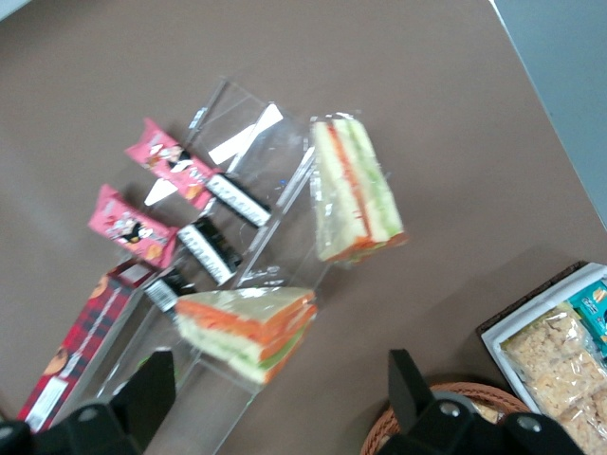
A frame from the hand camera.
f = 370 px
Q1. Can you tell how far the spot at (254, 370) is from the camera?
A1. 0.302m.

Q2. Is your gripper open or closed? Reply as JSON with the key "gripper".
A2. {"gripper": "open"}

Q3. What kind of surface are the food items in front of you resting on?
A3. They are on a plain, smooth brownish-grey surface.

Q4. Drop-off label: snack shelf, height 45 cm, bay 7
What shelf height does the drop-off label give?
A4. 45 cm

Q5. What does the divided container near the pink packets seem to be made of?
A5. It seems to be made of clear plastic.

